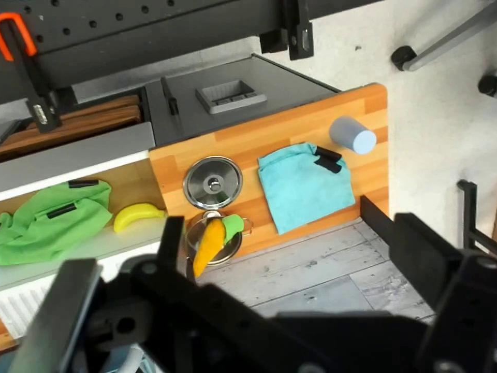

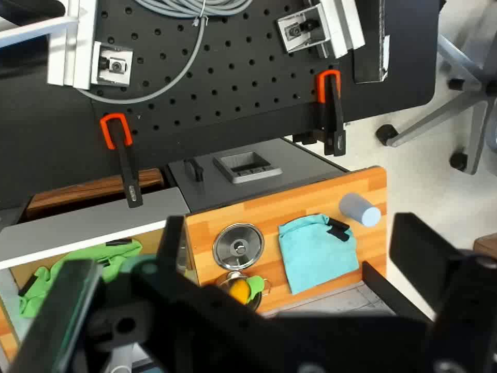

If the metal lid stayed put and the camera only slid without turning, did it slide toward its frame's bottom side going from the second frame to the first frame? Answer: yes
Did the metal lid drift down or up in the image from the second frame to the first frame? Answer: up
